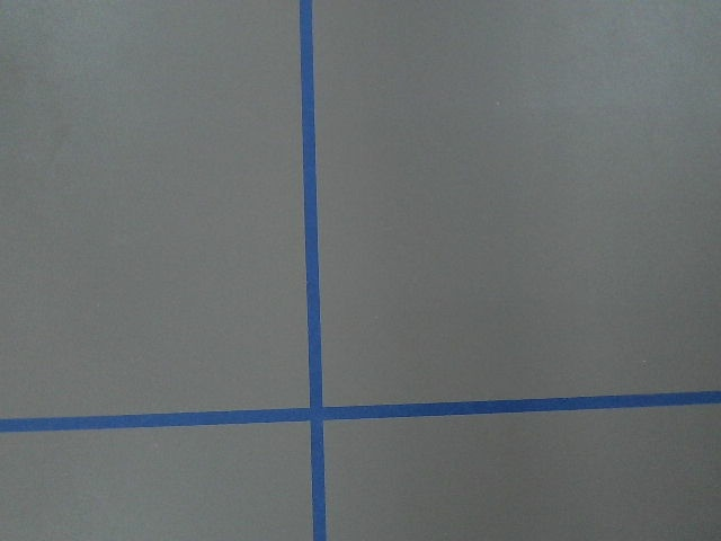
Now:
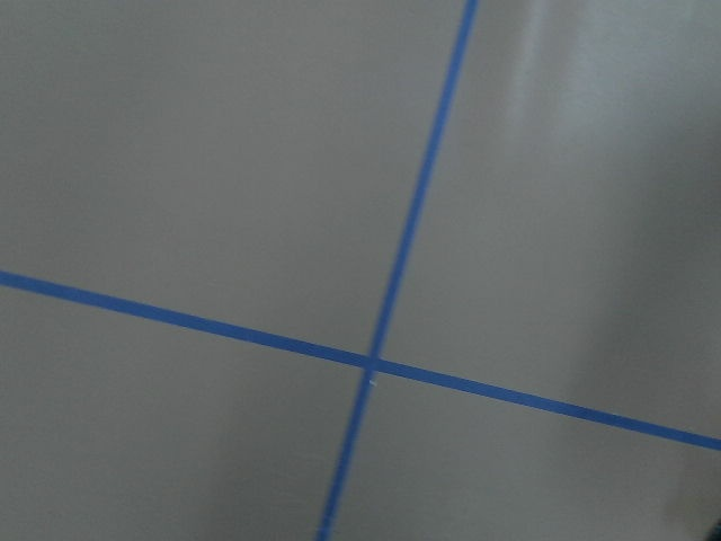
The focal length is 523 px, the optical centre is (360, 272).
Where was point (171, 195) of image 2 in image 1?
[576, 291]
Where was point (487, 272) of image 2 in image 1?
out of view
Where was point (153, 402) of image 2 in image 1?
[615, 484]
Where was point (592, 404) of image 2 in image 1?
out of view
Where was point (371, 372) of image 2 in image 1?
out of view
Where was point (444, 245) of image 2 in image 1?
out of view
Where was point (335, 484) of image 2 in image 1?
out of view
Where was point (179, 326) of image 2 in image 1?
[617, 407]
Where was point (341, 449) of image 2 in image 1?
out of view
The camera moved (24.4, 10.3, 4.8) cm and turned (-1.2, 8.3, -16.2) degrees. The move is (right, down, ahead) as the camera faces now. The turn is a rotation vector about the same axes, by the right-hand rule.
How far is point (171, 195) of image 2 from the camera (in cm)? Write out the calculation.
Same point in image 1: (576, 291)
Lens distortion: small
With the camera's turn undone = (576, 291) rotated by (1.2, -8.3, 16.2) degrees = (481, 326)
Shift in x = 481 - 171 = 310 px
Pixels from centre = 481 - 360 = 121 px
Depth = (focal length * move right - pixels from centre * move ahead) / shift = (523 * 24.4 - 121 * 4.8) / 310 = (12761.2 - 580.8) / 310 = 12180.4 / 310 = 39.3 cm
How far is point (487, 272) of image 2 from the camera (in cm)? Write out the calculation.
Same point in image 1: out of view, so can't triangulate
Depth: about 43.6 cm
